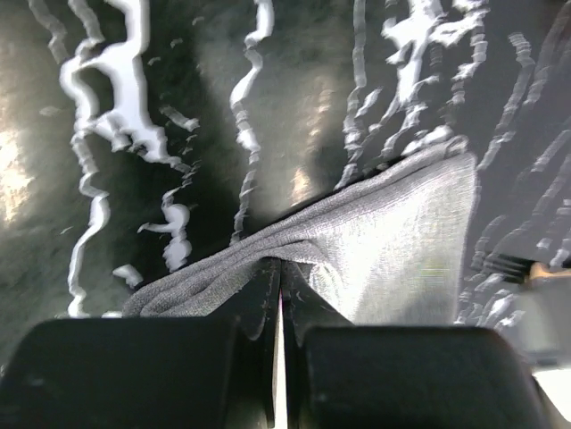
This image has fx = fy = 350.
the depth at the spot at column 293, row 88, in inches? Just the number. 5
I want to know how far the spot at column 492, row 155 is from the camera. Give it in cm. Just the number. 18
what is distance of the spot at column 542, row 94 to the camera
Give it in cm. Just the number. 17
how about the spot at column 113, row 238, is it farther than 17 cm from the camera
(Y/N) N
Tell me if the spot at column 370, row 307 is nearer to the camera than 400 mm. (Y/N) Y
